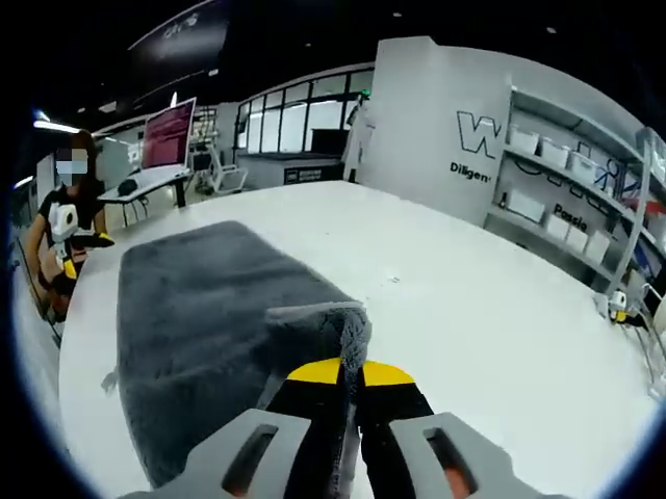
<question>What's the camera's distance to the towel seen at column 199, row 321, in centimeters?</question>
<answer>Approx. 22.9 cm</answer>
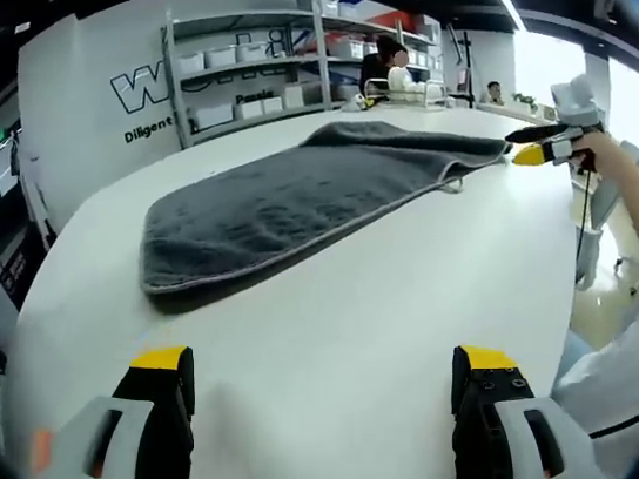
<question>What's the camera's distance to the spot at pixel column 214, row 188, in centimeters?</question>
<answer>Approx. 38.7 cm</answer>
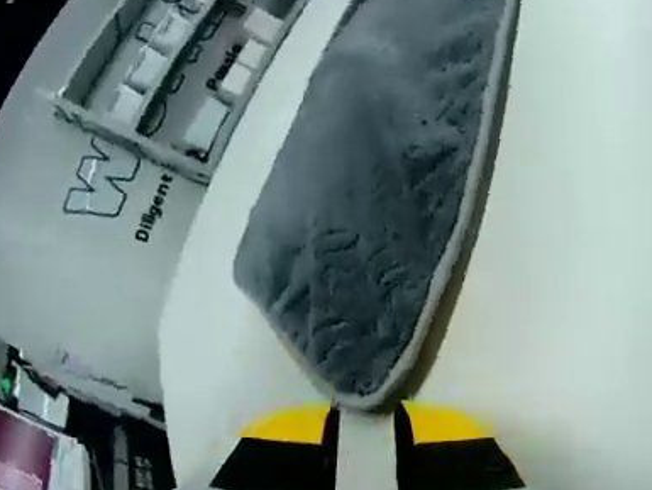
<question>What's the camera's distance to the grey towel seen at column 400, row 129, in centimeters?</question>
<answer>Approx. 20.3 cm</answer>
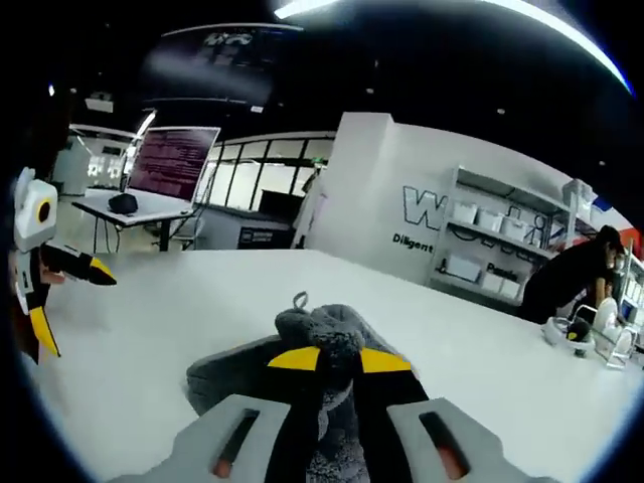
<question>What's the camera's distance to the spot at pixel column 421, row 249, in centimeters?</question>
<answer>Approx. 251.7 cm</answer>
